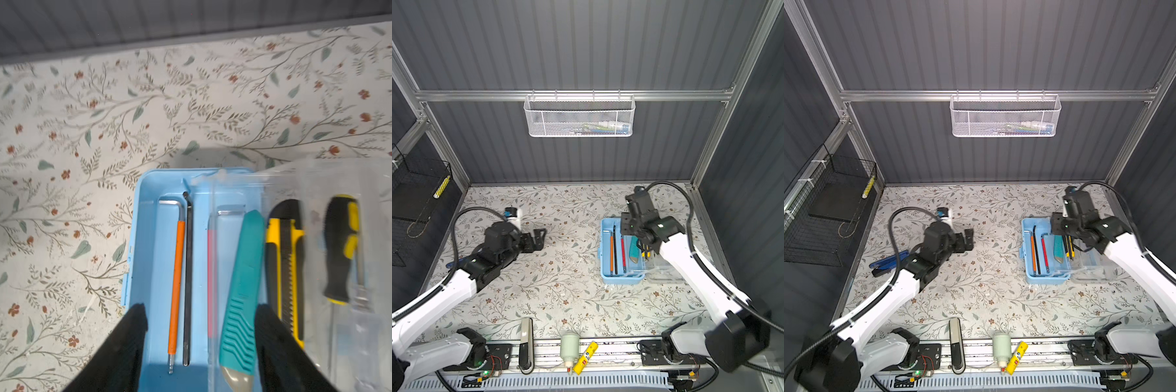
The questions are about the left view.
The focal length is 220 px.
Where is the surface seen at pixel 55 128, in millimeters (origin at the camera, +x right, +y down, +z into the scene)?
(-257, -117, 406)

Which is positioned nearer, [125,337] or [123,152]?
[125,337]

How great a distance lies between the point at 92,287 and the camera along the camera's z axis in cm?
32.4

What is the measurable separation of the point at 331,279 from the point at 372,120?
0.286 metres

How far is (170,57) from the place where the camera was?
41.5 cm

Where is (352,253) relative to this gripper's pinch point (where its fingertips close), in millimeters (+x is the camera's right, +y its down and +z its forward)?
(126, -5, 80)

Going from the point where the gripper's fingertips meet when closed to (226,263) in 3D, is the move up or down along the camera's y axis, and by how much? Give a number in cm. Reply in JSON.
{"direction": "down", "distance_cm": 2.0}

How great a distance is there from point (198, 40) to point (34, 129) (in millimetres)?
348

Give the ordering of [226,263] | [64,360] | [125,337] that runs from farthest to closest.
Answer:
[64,360], [226,263], [125,337]

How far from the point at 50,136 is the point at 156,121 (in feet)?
0.644

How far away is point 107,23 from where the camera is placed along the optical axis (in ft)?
1.405

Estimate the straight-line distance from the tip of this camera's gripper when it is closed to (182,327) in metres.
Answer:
0.231

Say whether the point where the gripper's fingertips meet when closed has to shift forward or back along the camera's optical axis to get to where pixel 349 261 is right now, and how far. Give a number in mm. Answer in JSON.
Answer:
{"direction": "forward", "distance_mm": 79}

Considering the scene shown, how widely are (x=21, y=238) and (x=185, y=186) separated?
0.279 meters

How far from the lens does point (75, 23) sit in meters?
0.431

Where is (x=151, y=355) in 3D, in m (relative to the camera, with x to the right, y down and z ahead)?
(-0.057, 0.194, 0.290)

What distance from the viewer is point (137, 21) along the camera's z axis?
0.426 m

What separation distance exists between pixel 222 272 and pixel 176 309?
10.2 centimetres

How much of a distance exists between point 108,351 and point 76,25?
556 millimetres

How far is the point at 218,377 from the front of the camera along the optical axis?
206 mm

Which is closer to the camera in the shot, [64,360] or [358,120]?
[64,360]

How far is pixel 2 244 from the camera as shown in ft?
1.180

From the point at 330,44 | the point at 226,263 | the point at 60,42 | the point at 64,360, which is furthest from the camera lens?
the point at 60,42

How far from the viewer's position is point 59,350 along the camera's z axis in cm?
30.8

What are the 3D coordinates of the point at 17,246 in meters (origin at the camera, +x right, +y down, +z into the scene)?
(-0.282, 0.075, 0.355)

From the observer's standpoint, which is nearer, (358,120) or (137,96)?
(358,120)

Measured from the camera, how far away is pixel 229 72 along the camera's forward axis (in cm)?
39.0
